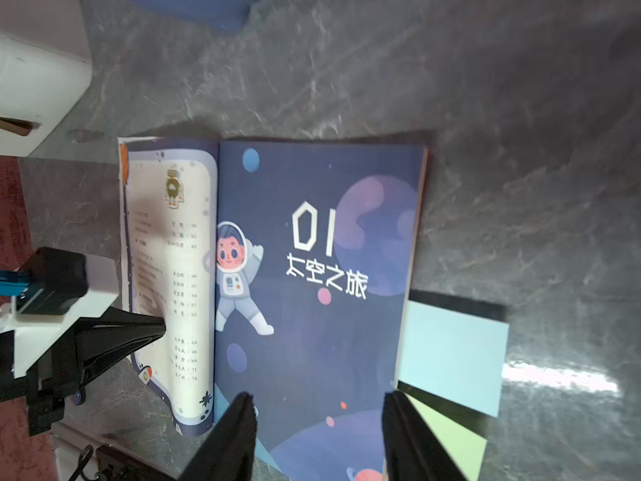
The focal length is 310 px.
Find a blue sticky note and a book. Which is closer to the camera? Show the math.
Blue sticky note: at (452, 350), depth: about 19.0 cm
Book: at (268, 233), depth: about 25.4 cm
Depths: 19.0 < 25.4
Closer to the camera: blue sticky note
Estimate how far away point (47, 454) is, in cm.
57.9
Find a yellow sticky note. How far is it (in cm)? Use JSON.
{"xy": [464, 446], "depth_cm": 18.7}
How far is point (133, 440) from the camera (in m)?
0.413
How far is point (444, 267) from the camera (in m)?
0.188
